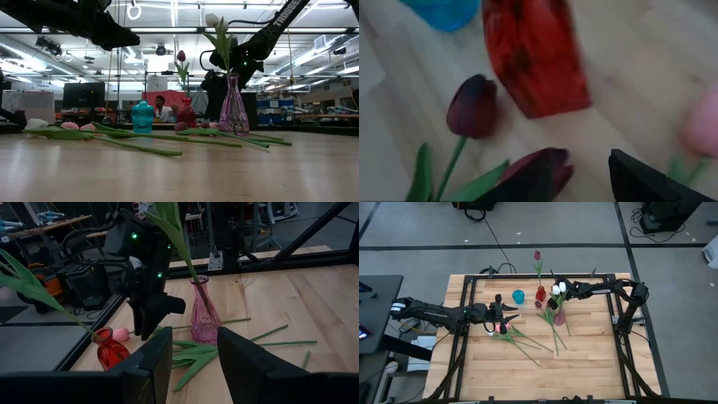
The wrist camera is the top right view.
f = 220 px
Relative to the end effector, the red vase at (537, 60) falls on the left.
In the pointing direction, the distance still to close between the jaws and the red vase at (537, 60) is 2 cm.
